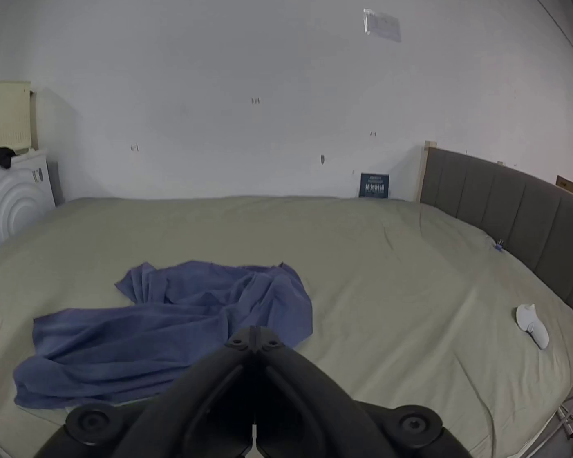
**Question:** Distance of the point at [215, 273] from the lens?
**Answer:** Approximately 18.7 inches.

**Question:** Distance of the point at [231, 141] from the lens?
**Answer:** Approximately 41.2 inches.

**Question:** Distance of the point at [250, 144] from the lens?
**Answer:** Approximately 41.7 inches.

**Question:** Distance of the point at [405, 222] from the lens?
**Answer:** Approximately 32.7 inches.

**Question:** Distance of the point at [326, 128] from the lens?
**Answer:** Approximately 42.2 inches.

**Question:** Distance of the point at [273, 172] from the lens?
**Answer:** Approximately 44.4 inches.

